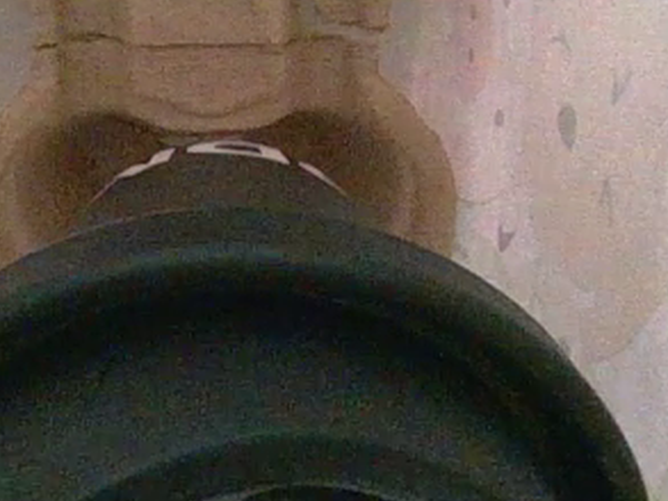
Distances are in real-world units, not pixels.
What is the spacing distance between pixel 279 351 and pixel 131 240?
0.057ft

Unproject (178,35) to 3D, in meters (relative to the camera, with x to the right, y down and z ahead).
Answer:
(-0.031, -0.043, 0.179)

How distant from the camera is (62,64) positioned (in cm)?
17.8

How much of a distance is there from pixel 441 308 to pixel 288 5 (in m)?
0.12

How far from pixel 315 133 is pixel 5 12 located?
0.07 m

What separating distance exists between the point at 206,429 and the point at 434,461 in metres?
0.02

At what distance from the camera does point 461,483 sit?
0.232 feet

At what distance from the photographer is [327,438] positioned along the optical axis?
6.8 cm

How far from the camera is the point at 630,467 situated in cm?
9.2

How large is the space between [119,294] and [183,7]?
11.2 cm

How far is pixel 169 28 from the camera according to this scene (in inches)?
7.00

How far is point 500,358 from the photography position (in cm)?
8.5

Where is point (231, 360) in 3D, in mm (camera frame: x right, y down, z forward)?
(-9, 9, 74)

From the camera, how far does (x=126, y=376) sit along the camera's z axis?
0.07 metres

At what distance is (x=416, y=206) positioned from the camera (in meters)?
0.20

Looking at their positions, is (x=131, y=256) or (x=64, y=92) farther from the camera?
(x=64, y=92)

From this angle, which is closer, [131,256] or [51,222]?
[131,256]

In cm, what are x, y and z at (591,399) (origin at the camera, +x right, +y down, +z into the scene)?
(2.4, 1.4, 8.9)

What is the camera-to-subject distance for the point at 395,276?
0.264 ft
